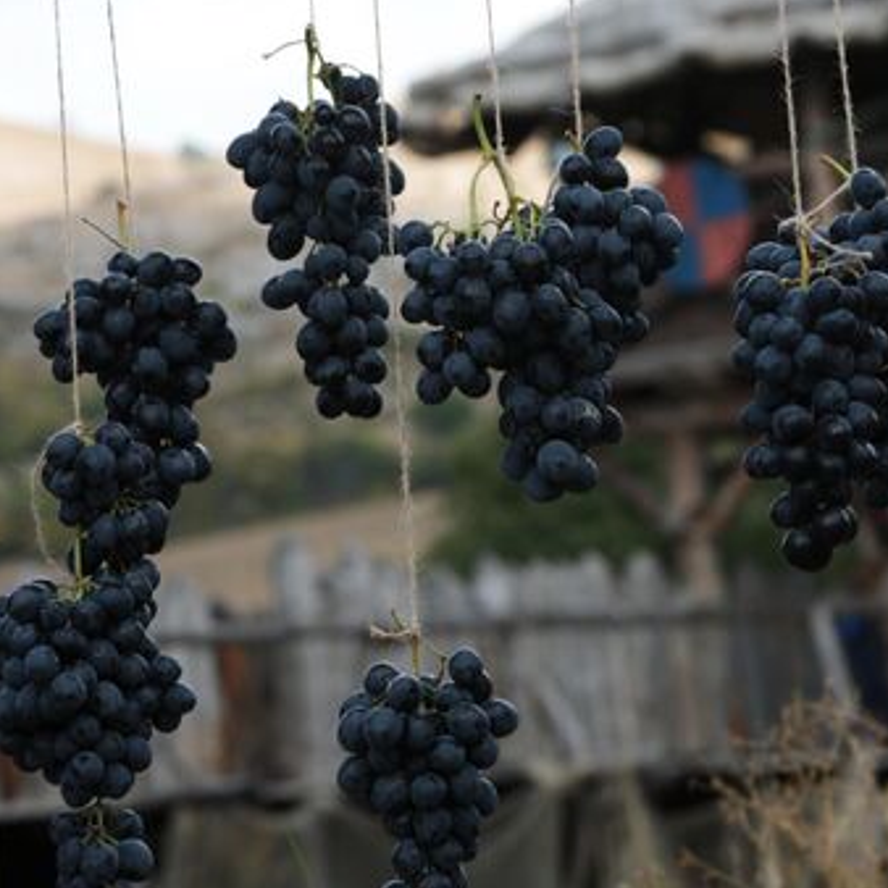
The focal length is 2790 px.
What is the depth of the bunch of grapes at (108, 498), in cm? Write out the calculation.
Opposite edges: (68, 427), (131, 566)
True size ~ 19.1 cm
Apparent size = sqrt((131 - 68)**2 + (566 - 427)**2) = 153 px
Depth = focal length * true size / apparent size = 2790 * 19.1 / 153 = 348.3 cm
